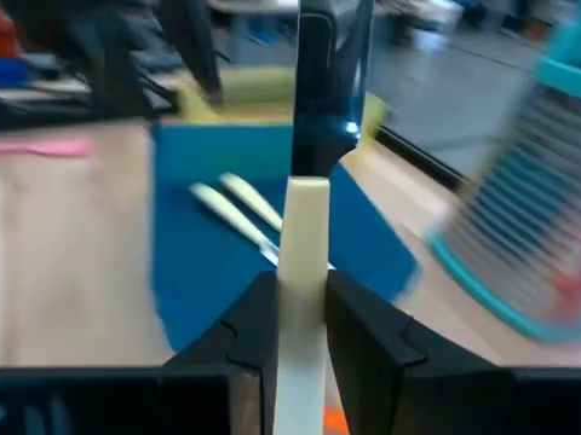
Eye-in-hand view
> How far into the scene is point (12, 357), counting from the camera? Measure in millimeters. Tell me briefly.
Measured from the camera, point (12, 357) is 245 mm away.
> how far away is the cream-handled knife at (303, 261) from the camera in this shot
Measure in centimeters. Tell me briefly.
In this image, the depth of the cream-handled knife at (303, 261) is roughly 9.7 cm.
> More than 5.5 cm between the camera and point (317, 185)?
yes
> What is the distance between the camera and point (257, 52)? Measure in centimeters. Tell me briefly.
Relative to the camera, point (257, 52) sits at a depth of 341.6 cm.
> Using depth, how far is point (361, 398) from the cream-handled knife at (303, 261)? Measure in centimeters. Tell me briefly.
Going straight from point (361, 398) to the cream-handled knife at (303, 261) covers 3.4 cm.
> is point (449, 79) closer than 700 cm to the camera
yes
